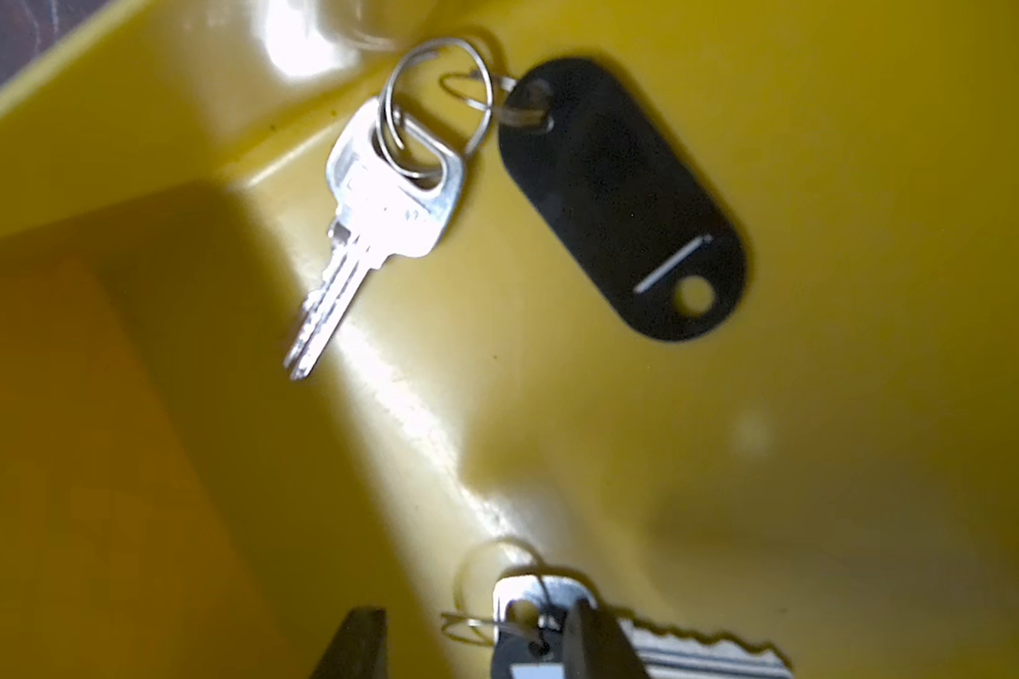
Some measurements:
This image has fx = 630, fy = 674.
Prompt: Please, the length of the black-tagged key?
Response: It's 5.0 cm long.

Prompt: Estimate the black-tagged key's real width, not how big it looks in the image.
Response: I'd estimate 2.2 cm.

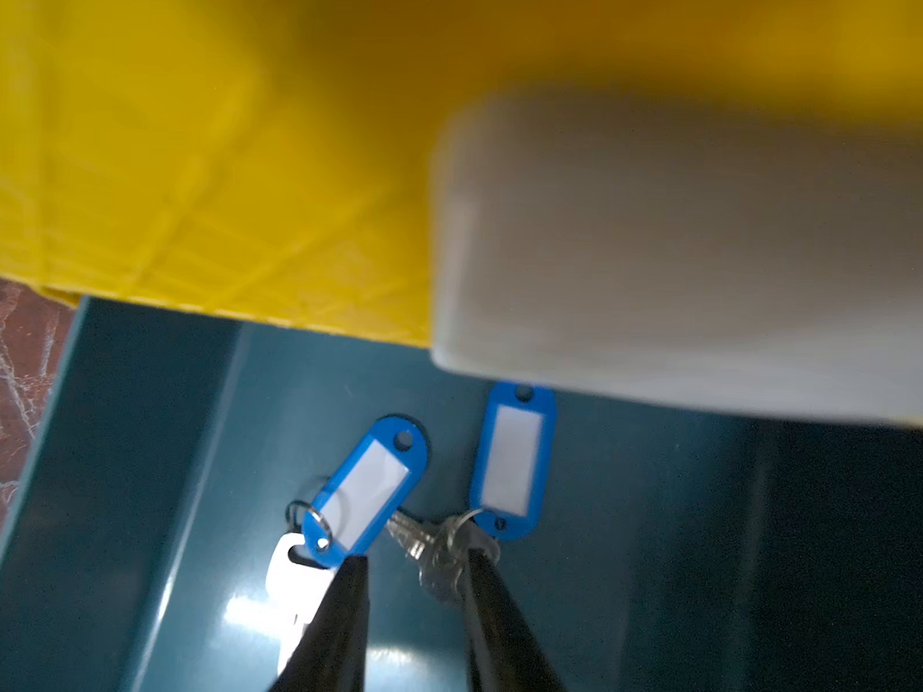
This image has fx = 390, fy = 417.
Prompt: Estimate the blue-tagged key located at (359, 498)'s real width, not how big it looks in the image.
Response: I'd estimate 2.2 cm.

